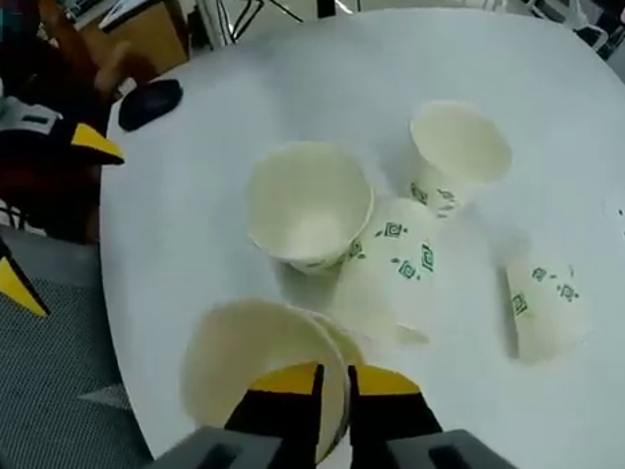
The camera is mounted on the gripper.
(1) Estimate depth: point (374, 63).
A: 21.3 centimeters B: 42.8 centimeters C: 15.0 centimeters D: 30.2 centimeters
Solution: D
(2) Estimate the depth separation of point (503, 42) relative to point (544, 284).
A: 11.5 centimeters B: 43.5 centimeters C: 27.9 centimeters D: 17.9 centimeters
Solution: D
(3) Judging by depth only, is point (238, 322) nearer to the viewer than point (194, 320)?
A: Yes B: No
Solution: A
